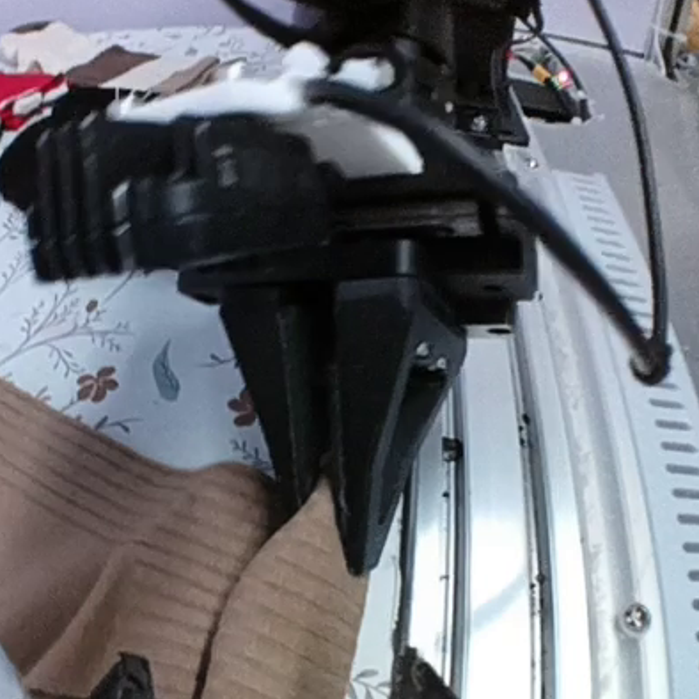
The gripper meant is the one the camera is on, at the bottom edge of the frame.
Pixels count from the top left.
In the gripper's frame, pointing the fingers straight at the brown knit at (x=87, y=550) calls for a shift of 5.7cm left and 3.7cm down.
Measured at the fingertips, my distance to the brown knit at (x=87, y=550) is 10.2cm.
